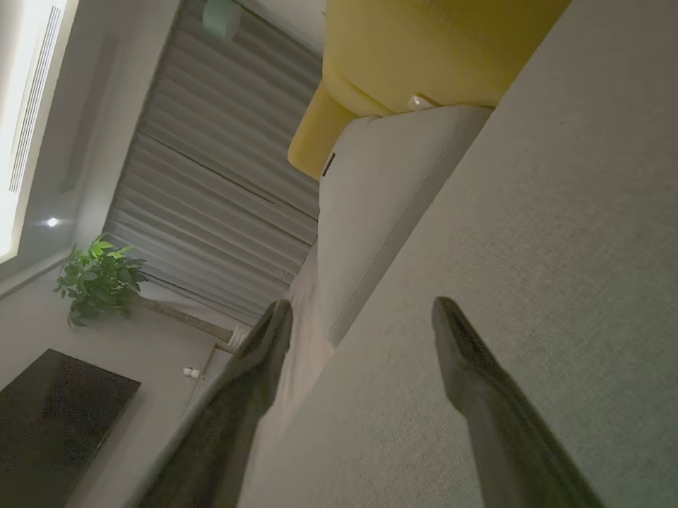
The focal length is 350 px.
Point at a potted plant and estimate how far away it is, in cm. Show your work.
Pixel: (98, 279)
Edges: (78, 325), (117, 246)
Apparent size = √((117 - 78)² + (325 - 246)²) = 88 px
Physical size ≈ 77.1 cm
Distance from the camera = focal length × physical size / apparent size = 350 × 77.1 / 88 = 306.6 cm
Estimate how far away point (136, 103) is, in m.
3.208
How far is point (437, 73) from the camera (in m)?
0.643
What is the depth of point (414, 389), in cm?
27.2
